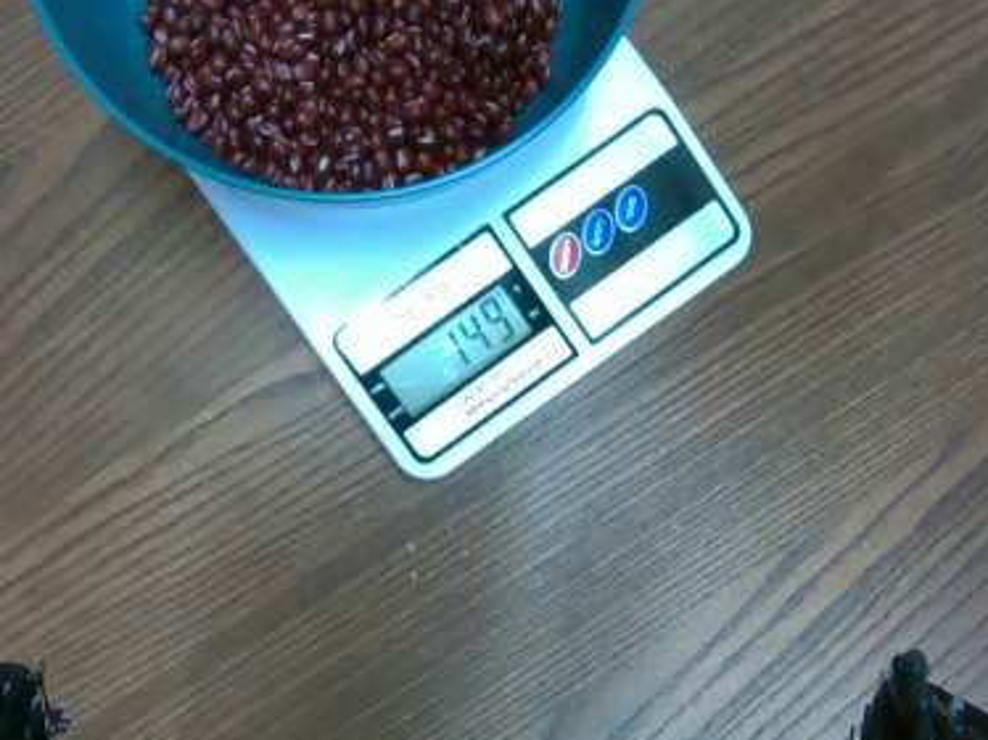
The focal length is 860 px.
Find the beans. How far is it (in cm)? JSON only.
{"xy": [347, 54], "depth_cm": 26.4}
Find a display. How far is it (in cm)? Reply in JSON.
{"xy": [471, 339], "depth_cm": 30.3}
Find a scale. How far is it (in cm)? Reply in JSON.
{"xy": [505, 292], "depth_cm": 30.2}
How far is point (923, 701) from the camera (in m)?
0.09
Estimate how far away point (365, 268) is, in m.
0.30
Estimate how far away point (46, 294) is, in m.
0.32
